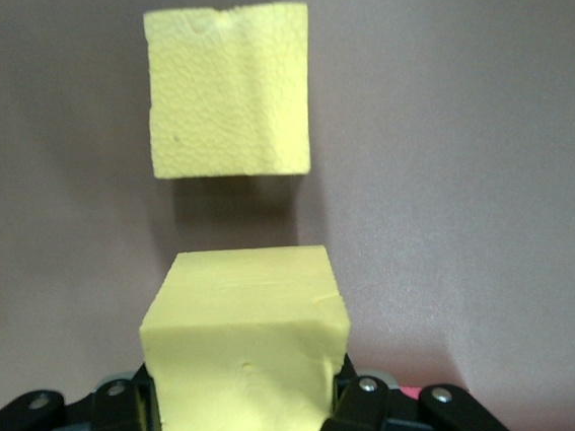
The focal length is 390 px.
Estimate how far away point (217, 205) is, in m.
0.210
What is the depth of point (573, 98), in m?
0.194
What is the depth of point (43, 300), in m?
0.222
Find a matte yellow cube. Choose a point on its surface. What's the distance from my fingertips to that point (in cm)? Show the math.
Where the fingertips would meet: pixel (252, 345), depth ≈ 16.4 cm
Matte yellow cube: pixel (229, 68), depth ≈ 14.5 cm
Ahead = object depth − fingertip depth = 14.5 − 16.4 = -1.9 cm
Right of the fingertips ≈ -0.7 cm
Down from the fingertips ≈ -10.9 cm
Distance = √(ahead² + right² + down²) = √((-1.9)² + (-0.7)² + (-10.9)²) = 11.1 cm
